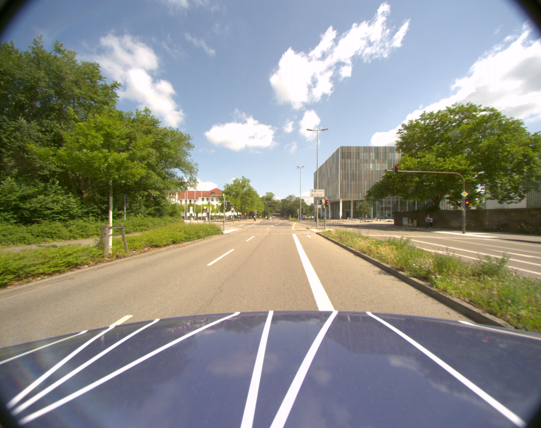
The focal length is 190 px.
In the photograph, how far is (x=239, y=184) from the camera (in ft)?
182

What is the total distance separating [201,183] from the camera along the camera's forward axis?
3399 cm

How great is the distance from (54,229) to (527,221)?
112 ft

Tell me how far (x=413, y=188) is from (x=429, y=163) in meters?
3.00

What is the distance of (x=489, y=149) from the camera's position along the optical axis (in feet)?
64.8

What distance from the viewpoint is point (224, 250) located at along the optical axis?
934 centimetres

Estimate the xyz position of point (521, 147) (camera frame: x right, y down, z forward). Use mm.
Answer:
(26136, -7187, 19857)

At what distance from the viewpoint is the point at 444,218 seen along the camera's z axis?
24.0m

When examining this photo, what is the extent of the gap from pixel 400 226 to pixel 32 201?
127 ft

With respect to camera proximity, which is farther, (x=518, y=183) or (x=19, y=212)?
(x=518, y=183)

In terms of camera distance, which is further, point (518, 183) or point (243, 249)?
point (518, 183)

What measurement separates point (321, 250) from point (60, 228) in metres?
14.1

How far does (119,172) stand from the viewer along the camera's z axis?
6.75 m

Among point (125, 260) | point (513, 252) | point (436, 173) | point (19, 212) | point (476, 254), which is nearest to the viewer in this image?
point (125, 260)

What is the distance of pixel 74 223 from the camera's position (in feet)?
38.1

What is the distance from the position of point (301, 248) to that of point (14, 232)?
43.3 ft

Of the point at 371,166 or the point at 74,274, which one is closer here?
the point at 74,274

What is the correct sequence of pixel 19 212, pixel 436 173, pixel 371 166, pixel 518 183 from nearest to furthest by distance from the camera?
pixel 19 212
pixel 436 173
pixel 518 183
pixel 371 166

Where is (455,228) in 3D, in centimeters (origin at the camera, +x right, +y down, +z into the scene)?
(2179, 152, 2255)

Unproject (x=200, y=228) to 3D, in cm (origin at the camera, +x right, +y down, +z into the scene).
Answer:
(-492, 83, 1321)

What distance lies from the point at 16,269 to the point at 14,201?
8.43 metres

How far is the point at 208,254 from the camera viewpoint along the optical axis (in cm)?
849

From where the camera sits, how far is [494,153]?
825 inches
